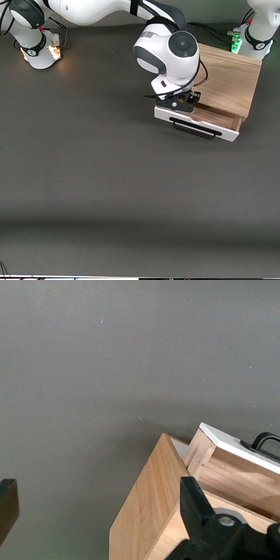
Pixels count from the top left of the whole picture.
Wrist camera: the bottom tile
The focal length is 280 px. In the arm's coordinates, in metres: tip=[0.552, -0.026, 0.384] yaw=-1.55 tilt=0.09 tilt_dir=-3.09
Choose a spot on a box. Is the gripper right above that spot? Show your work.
Box: pixel (148, 520)
Going straight down, the gripper lands at: (112, 387)
Offset right in the image ≈ 0.056 m
Offset up in the image ≈ -0.195 m
Image right, in the arm's axes = (cos(yaw), sin(yaw)) = (cos(-1.55), sin(-1.55)) = (0.021, -1.000)
Image up, in the arm's axes = (-sin(yaw), cos(yaw)) = (1.000, 0.021)
Move = offset right × image right + offset up × image up = 0.056 × (0.021, -1.000) + (-0.195) × (1.000, 0.021) = (-0.194, -0.060) m
Goal = tip + move = (0.552, -0.026) + (-0.194, -0.060) = (0.358, -0.086) m
Distance to move = √((-0.194)² + (-0.060)²) = 0.203 m
Lined up (within 0.02 m)? 0.203 ≥ 0.02, so no
